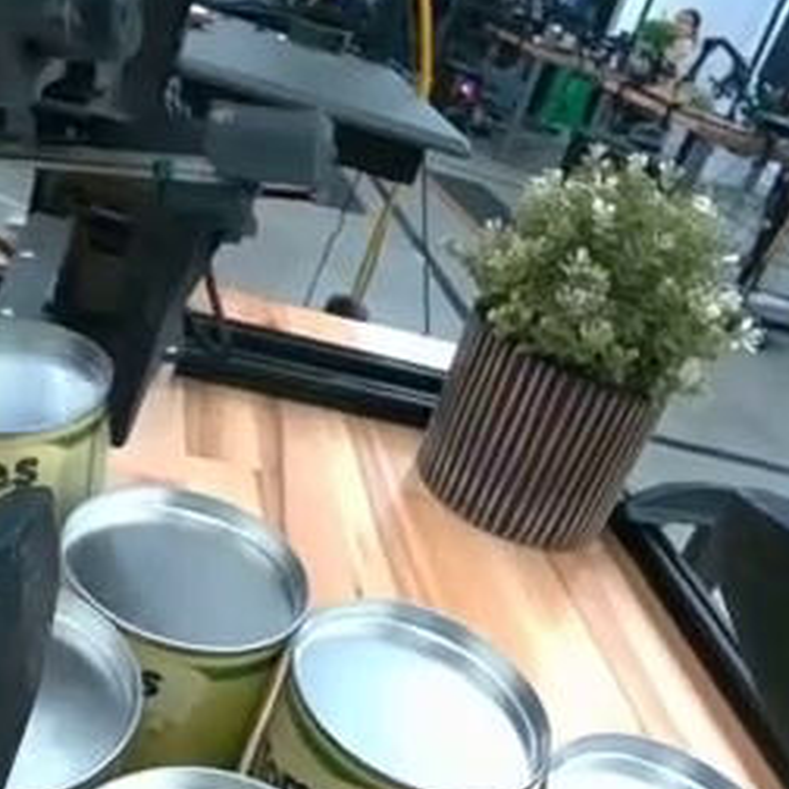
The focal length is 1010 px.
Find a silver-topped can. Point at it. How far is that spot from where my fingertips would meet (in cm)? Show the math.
Where the fingertips would meet: at (407, 525), depth ≈ 10.9 cm
Silver-topped can: at (180, 565), depth ≈ 26.9 cm
Forward = object depth − fingertip depth = 26.9 − 10.9 = 16.0 cm
Right of the fingertips ≈ -4.5 cm
Down from the fingertips ≈ 3.8 cm
Distance = √(forward² + right² + down²) = √(16.0² + (-4.5)² + 3.8²) = 17.0 cm
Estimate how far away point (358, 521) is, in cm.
58.2
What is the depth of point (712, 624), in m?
0.56
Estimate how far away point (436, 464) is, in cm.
63.7
